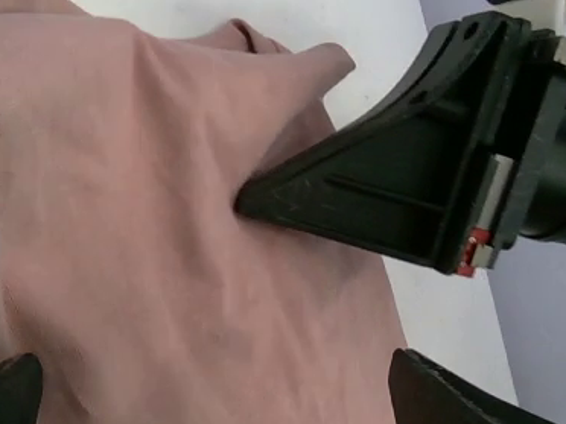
Prompt: Say how far the surface at (498, 25) is from the surface at (470, 289). Use a full sentence.
Response: Measured in 3D, the distance from the surface at (498, 25) to the surface at (470, 289) is 487 mm.

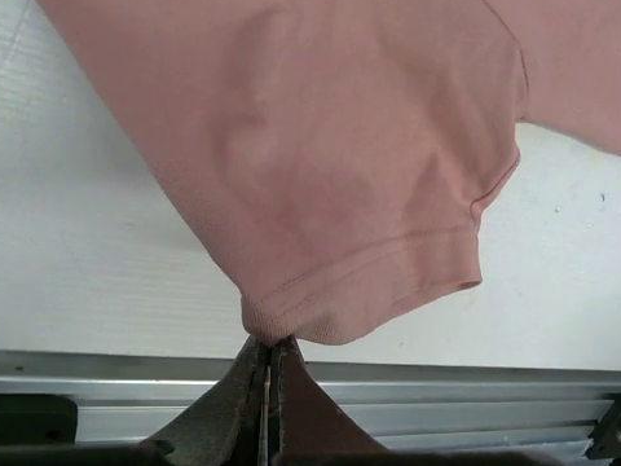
Prompt: Say how far the surface at (92, 193) is from the surface at (322, 440). Use a full sentence.
Response: Measured in 3D, the distance from the surface at (92, 193) to the surface at (322, 440) is 152 mm.

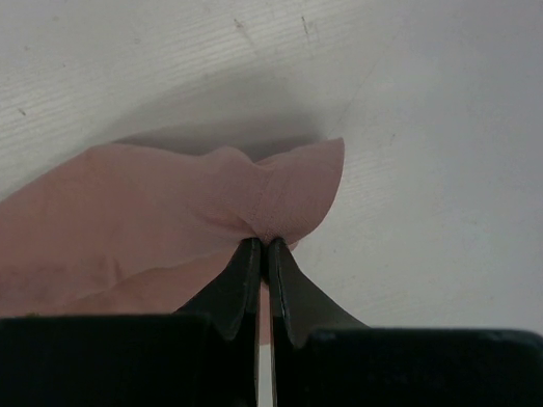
Prompt: Say how far the surface at (429, 289) is from the surface at (54, 65). Use a full sentence.
Response: Measured in 3D, the distance from the surface at (429, 289) to the surface at (54, 65) is 317 mm.

